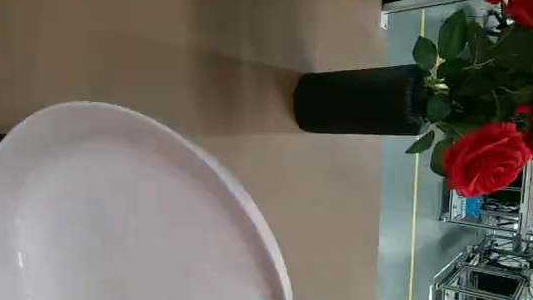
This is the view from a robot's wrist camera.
<question>If this photo were printed across a two-page spread, which page would the black vase be on, right or left?</question>
<answer>right</answer>
<question>If you covered the left half of this photo with your hand, would most of the black vase still be visible?</question>
<answer>yes</answer>
<question>Which border of the image, left or right, is farther from the IKEA plate located at x=126, y=253?</question>
<answer>right</answer>
